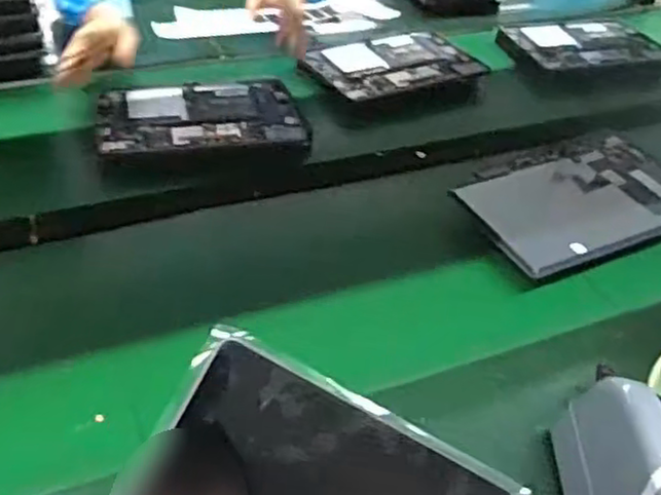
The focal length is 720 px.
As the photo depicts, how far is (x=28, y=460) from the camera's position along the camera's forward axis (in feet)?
1.915

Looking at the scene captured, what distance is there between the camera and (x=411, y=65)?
3.626 feet

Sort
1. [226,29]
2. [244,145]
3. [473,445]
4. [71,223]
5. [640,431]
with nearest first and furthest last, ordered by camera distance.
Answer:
[640,431] < [473,445] < [71,223] < [244,145] < [226,29]

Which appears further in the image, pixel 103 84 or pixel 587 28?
pixel 587 28

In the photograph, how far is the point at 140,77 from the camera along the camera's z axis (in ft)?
3.271

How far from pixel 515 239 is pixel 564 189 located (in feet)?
0.470

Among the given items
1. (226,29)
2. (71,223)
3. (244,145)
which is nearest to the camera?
(71,223)

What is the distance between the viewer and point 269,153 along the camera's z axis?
894mm

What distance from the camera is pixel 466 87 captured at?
109.5 centimetres

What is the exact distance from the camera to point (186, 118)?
92.1 cm

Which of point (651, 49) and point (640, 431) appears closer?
point (640, 431)

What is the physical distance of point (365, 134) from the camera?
0.964m

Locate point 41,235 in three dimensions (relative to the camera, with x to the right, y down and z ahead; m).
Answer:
(-0.311, -0.013, 0.769)

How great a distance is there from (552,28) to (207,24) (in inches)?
23.06

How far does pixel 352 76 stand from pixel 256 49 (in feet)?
0.662

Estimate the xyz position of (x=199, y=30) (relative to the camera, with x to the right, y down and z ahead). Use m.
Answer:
(-0.212, -0.354, 1.167)

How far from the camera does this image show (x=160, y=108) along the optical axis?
0.934 meters

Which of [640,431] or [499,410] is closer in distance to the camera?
[640,431]

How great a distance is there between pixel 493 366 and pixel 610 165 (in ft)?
1.283

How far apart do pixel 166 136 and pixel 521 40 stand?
674 mm

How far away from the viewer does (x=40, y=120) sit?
3.186 feet

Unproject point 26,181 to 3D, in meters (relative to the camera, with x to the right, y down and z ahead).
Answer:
(-0.397, -0.086, 0.930)
